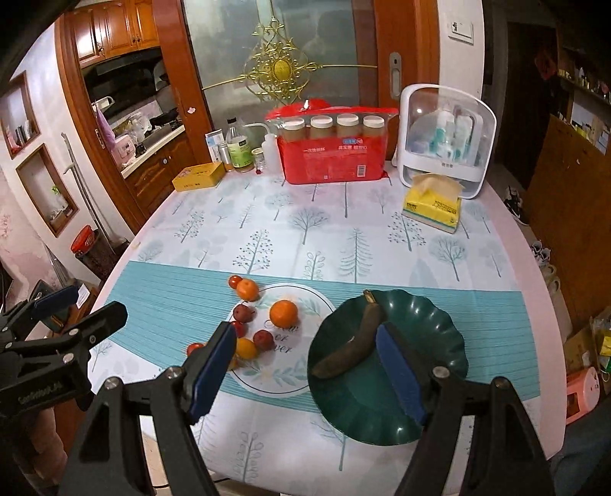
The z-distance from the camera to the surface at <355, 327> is 0.340 m.
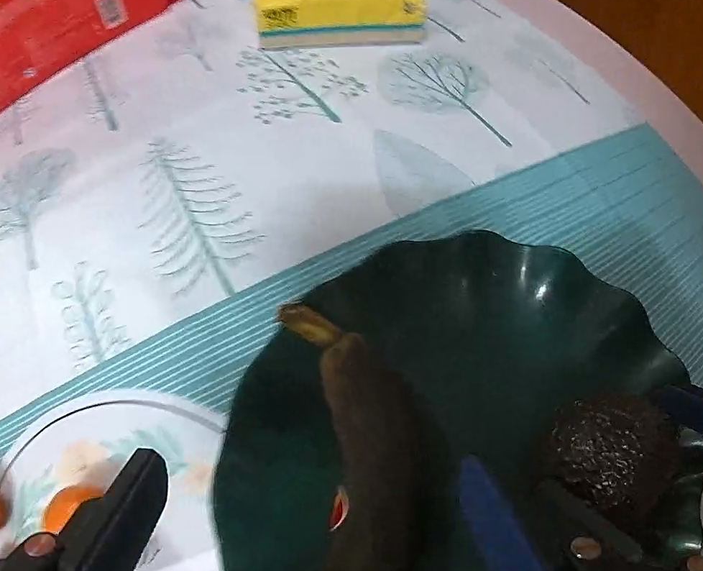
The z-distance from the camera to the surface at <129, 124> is 0.286 m.
